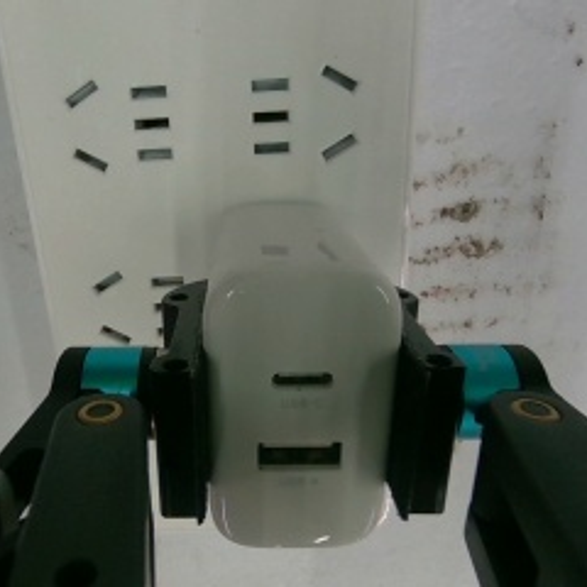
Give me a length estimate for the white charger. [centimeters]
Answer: It measures roughly 6.8 cm.
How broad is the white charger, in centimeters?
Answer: I'd say 2.9 cm.
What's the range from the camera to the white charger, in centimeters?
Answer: It's roughly 7.9 cm from the lens.
